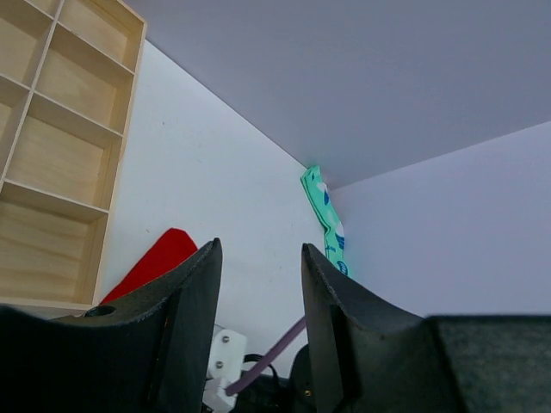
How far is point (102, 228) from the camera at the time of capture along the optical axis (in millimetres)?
398

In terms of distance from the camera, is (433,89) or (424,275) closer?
(433,89)

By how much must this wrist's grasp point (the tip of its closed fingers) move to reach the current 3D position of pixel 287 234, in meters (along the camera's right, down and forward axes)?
(0.037, 0.044, 0.654)

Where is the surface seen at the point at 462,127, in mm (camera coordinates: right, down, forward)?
(460, -197, 814)

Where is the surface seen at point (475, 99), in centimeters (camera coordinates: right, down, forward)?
(43.7, -23.7, 72.3)

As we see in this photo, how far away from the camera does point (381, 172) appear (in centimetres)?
101.1

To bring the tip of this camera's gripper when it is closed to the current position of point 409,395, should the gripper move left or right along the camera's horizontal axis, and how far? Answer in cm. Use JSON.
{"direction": "right", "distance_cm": 2.2}

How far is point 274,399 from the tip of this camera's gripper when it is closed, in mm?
223

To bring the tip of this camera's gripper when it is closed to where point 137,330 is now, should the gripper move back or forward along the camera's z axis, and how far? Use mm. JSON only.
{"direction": "back", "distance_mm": 89}

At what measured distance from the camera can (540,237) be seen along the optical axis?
0.734m

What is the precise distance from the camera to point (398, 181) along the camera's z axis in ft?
3.215

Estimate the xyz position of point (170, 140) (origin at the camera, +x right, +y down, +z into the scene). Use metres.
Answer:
(-0.176, -0.116, 0.574)

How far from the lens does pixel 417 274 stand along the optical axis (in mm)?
864

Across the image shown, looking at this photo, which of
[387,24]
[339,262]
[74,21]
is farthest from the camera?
[339,262]

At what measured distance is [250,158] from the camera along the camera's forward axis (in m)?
0.758

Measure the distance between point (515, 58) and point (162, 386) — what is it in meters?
0.796

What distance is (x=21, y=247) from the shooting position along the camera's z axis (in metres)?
0.356

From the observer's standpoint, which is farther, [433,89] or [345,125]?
[345,125]

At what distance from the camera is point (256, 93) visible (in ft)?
2.326

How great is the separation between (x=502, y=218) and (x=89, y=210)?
0.855m

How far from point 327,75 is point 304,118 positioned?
13.7cm

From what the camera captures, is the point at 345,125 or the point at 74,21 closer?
the point at 74,21

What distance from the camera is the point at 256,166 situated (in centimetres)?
77.1

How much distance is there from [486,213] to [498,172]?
109mm

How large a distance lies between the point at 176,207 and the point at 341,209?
64.1 cm

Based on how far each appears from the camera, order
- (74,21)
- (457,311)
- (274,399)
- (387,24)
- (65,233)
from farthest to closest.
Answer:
(457,311)
(387,24)
(74,21)
(65,233)
(274,399)

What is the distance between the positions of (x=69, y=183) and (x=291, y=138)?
552 millimetres
